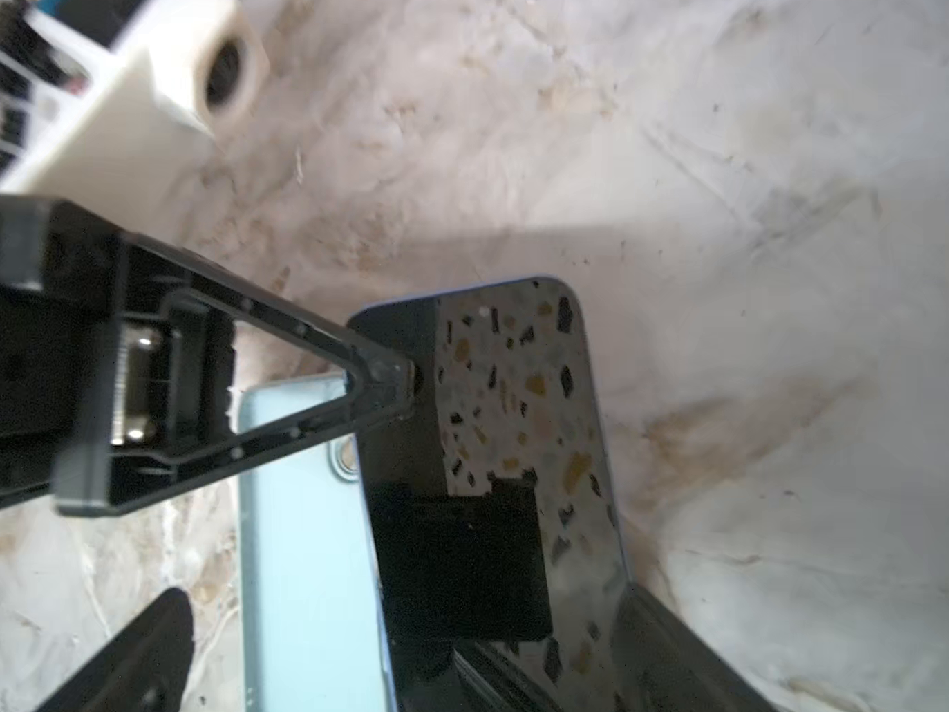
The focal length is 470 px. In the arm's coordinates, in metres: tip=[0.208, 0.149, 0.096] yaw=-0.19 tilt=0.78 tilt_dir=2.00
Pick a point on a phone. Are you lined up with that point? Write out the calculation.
Phone: pixel (527, 401)
Going straight down, the gripper lands at: (469, 561)
Gap right in the picture ~ 0.014 m
Gap up in the picture ~ 0.041 m
Picture right, in the arm's axes = (cos(yaw), sin(yaw)) = (cos(-0.19), sin(-0.19)) = (0.982, -0.189)
Picture up, in the arm's axes = (-sin(yaw), cos(yaw)) = (0.189, 0.982)
Move = gap right * picture right + gap up * picture up = 0.014 * (0.982, -0.189) + 0.041 * (0.189, 0.982) = (0.021, 0.038) m
Goal = tip + move = (0.208, 0.149) + (0.021, 0.038) = (0.229, 0.187) m
Length of the move = sqrt(0.021**2 + 0.038**2) = 0.043 m
Lined up (within 0.02 m)? 0.043 >= 0.02, so no
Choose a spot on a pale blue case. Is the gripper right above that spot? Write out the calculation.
Pale blue case: pixel (304, 545)
Going straight down, the gripper lands at: (469, 561)
Gap right in the picture ~ -0.095 m
Gap up in the picture ~ -0.015 m (measured in the arm's xy plane; from this camera angle, the point appears above the landing spot)
Picture right, in the arm's axes = (cos(yaw), sin(yaw)) = (cos(-0.19), sin(-0.19)) = (0.982, -0.189)
Picture up, in the arm's axes = (-sin(yaw), cos(yaw)) = (0.189, 0.982)
Move = gap right * picture right + gap up * picture up = -0.095 * (0.982, -0.189) + (-0.015) * (0.189, 0.982) = (-0.096, 0.003) m
Goal = tip + move = (0.208, 0.149) + (-0.096, 0.003) = (0.112, 0.152) m
Length of the move = sqrt((-0.096)**2 + 0.003**2) = 0.096 m
Lined up (within 0.02 m)? 0.096 >= 0.02, so no
